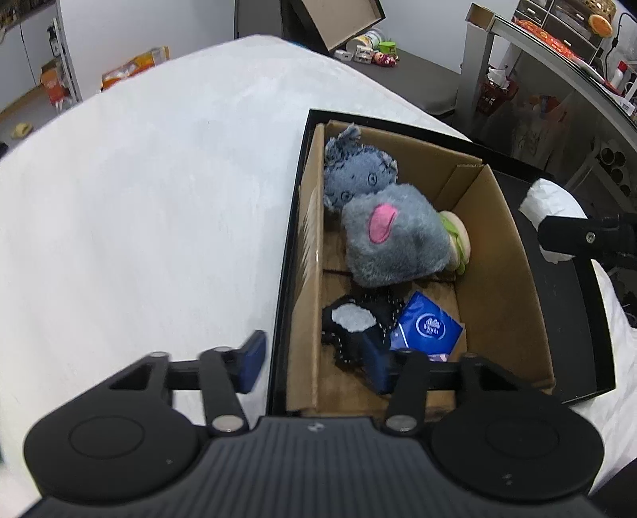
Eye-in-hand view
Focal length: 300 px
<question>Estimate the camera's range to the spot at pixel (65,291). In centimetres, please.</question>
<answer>~21.4 centimetres</answer>
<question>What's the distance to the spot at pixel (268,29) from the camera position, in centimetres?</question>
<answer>~112.2 centimetres</answer>
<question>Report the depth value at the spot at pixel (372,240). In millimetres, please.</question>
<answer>~190 millimetres</answer>
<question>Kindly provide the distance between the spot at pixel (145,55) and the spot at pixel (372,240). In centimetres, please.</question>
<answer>~149.3 centimetres</answer>
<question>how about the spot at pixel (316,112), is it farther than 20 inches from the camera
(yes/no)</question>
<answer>no</answer>
